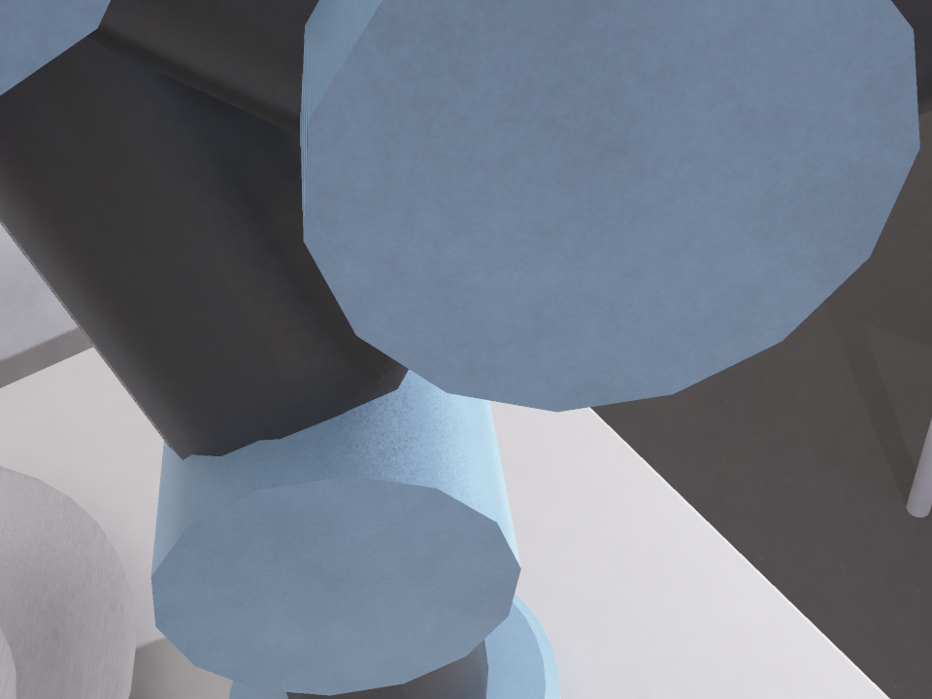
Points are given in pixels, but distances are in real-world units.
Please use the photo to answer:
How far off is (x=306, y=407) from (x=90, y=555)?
0.218 meters

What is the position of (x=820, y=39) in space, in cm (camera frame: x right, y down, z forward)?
(3.9, -3.4, 12.7)

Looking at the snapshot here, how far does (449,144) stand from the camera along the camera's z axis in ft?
0.428

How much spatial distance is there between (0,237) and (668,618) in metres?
0.350

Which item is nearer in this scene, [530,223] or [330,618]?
[530,223]

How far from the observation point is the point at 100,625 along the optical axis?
1.248 feet

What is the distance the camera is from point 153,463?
17.89 inches

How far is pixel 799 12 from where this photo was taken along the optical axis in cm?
12.4

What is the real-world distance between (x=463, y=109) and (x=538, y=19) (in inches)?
0.51

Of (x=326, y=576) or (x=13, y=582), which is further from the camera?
(x=13, y=582)

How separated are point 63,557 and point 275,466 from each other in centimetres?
22.5

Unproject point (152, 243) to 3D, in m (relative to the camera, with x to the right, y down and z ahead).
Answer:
(-0.050, -0.017, 0.183)

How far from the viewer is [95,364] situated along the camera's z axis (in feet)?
1.638

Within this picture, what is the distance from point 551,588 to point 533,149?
28.5cm

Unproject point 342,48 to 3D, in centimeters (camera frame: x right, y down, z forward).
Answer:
(-1.3, -3.3, 12.4)

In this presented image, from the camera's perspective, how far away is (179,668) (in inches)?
15.21

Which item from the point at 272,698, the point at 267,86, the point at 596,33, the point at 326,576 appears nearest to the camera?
the point at 596,33

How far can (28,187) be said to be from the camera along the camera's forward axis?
17.5 centimetres

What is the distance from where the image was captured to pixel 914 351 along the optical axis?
1.655 metres

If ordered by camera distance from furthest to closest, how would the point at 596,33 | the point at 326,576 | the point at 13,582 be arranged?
the point at 13,582 → the point at 326,576 → the point at 596,33

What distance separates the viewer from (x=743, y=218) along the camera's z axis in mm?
143

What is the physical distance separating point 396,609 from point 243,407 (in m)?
0.059

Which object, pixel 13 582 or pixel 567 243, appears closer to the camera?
pixel 567 243
